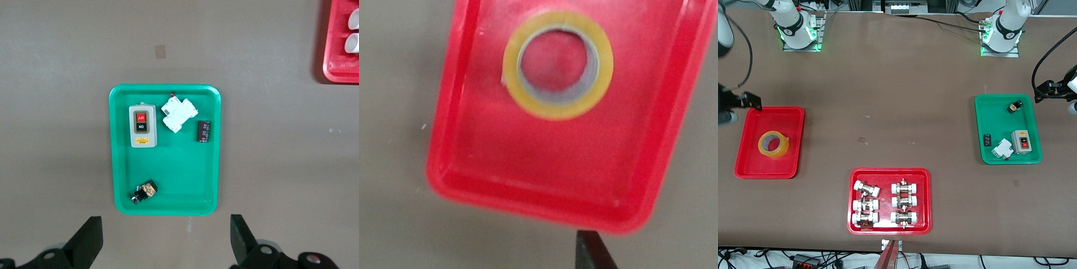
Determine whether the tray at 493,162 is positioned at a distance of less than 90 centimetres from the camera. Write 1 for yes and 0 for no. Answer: 1
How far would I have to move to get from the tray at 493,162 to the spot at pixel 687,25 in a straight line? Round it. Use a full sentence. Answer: In the real scene, the tray at 493,162 and the spot at pixel 687,25 are separated by 26 centimetres, point to point.
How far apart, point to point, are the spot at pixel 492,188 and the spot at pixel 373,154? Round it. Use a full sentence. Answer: The spot at pixel 492,188 and the spot at pixel 373,154 sit about 15 centimetres from each other.
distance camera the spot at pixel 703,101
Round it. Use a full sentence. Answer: The scene depth at the spot at pixel 703,101 is 49 centimetres.
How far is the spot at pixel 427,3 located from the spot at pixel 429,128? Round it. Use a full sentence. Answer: Going straight from the spot at pixel 427,3 to the spot at pixel 429,128 covers 14 centimetres.
